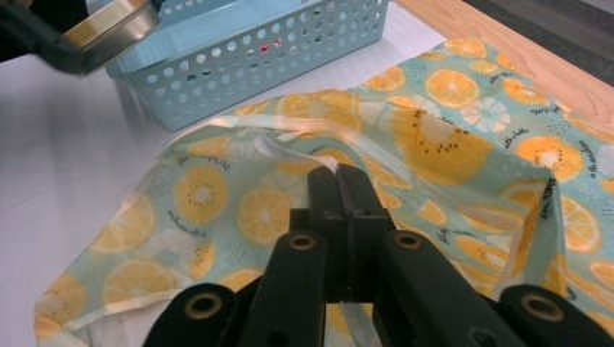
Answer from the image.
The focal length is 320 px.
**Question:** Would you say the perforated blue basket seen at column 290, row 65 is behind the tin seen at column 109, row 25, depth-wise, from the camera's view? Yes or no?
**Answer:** Yes.

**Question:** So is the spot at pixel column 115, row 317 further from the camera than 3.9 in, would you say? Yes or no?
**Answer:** Yes.

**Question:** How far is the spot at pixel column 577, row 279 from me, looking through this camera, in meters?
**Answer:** Close to 0.21 m.

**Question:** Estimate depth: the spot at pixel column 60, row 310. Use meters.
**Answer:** Roughly 0.20 m from the viewpoint.

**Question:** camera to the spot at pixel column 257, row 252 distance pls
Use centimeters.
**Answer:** That's 23 cm.

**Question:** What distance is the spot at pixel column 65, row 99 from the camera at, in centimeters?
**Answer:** Close to 37 cm.

